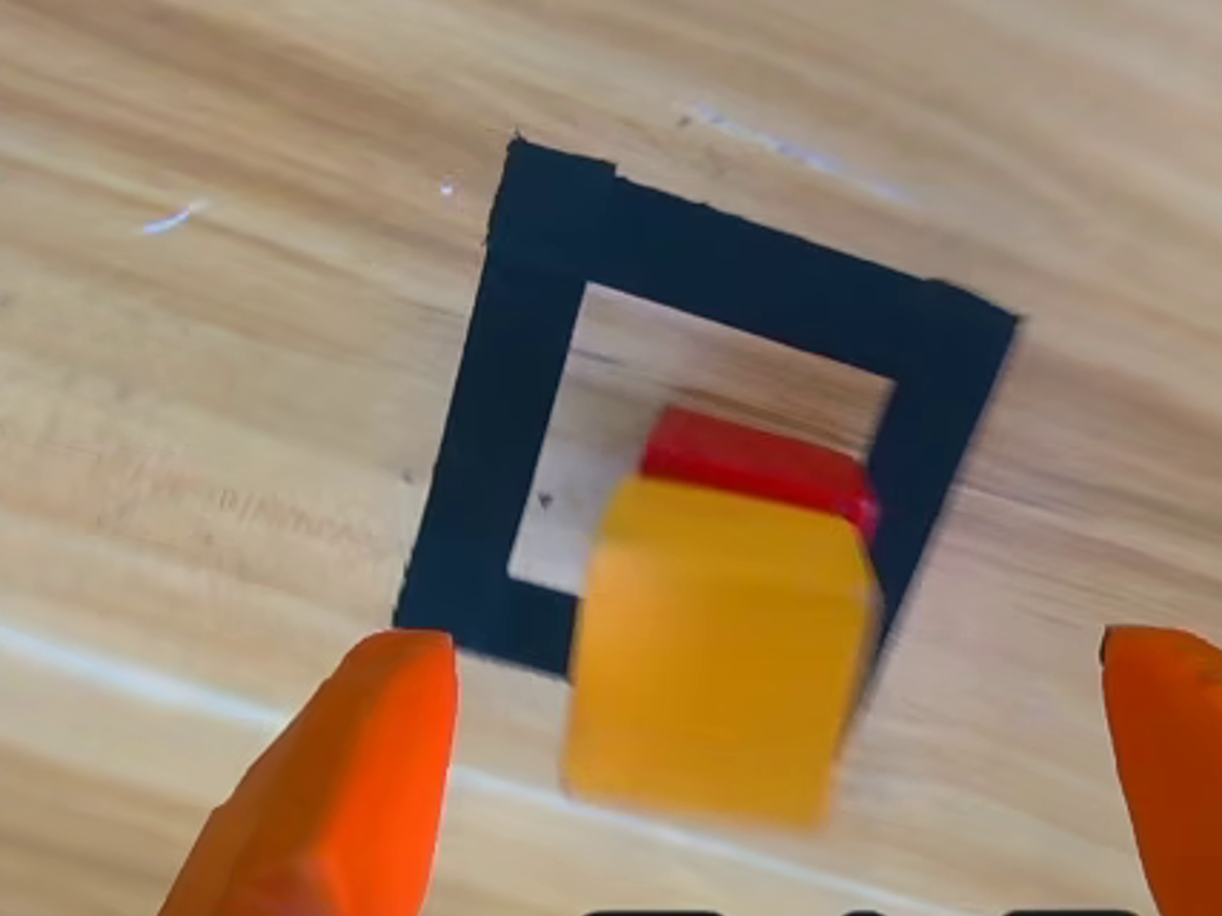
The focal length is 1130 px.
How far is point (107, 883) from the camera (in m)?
0.26
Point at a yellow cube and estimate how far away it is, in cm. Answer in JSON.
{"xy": [716, 645], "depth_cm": 15.4}
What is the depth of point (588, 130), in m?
0.21
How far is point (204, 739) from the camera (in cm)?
25.0
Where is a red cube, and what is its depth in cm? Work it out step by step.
Location: (759, 456)
Edges: (652, 437), (874, 503)
Size in pixels = √((874 - 652)² + (503 - 437)²) = 232 px
Real size ≈ 4.2 cm
Depth = focal length × real size / size in pixels = 1130 × 4.2 / 232 = 20.5 cm
